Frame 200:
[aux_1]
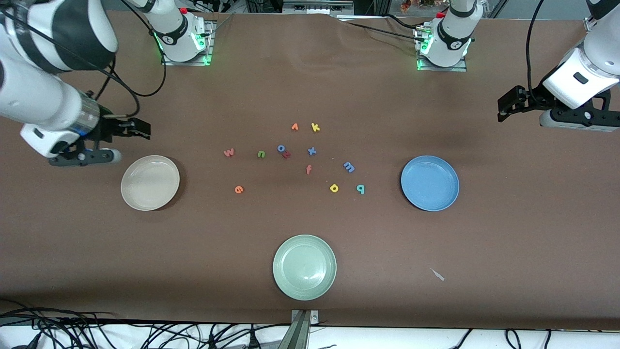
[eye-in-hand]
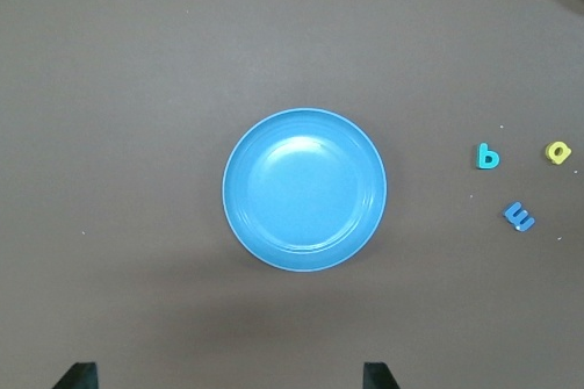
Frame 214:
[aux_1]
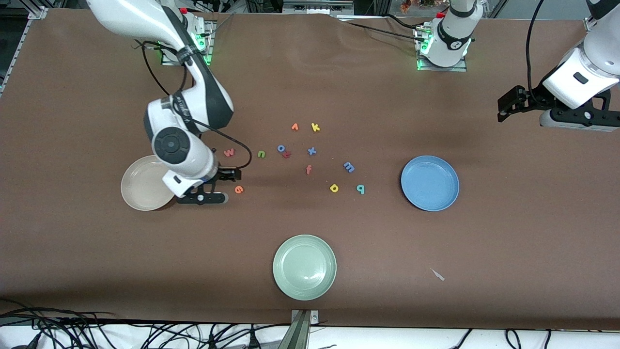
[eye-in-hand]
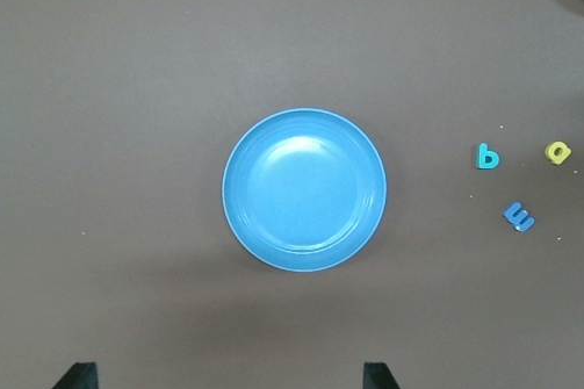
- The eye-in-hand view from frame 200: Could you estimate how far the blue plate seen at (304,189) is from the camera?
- I'd say 55.7 centimetres.
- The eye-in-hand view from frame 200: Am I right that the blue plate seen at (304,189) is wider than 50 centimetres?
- no
